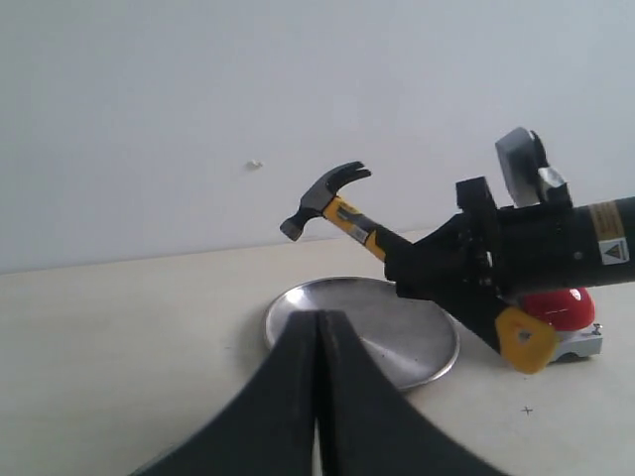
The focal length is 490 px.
- Is the spot at 476,98 at less than 20 inches from the camera?
- no
- Answer this for the image: the spot at 26,307 closer to the camera than the spot at 28,437?
- no
- Find a plate and give the pixel. (Use "n/a" if it's out of view.)
- 417,338
